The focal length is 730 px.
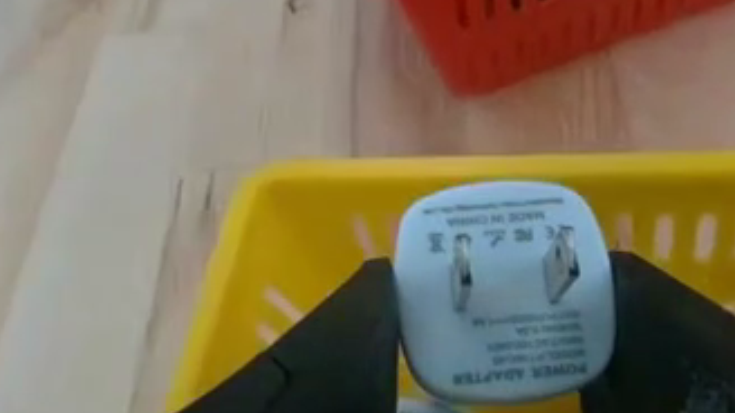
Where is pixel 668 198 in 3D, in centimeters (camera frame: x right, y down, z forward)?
(5.1, -0.1, 11.8)

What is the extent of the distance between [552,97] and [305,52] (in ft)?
0.28

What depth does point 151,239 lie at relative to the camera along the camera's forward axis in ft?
0.70

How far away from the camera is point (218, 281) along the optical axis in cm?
12.7

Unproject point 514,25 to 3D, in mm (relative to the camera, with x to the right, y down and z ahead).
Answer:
(38, -47, 182)

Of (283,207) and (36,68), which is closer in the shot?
(283,207)

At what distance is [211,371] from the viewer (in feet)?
0.40

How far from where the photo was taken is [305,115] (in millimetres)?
223

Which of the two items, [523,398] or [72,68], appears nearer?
[523,398]

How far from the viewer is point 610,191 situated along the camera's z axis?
120mm

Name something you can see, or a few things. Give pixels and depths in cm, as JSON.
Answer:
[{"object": "yellow basket", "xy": [388, 185], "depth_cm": 13.1}, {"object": "white plug adapter", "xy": [500, 286], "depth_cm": 9.7}]

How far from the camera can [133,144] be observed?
23.6 centimetres

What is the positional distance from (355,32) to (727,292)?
149mm

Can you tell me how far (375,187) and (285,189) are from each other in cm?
1.7

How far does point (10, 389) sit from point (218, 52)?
0.392 feet

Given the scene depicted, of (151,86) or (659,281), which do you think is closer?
(659,281)

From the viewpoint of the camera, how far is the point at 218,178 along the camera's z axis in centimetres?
21.8

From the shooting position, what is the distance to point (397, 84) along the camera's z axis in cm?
22.0
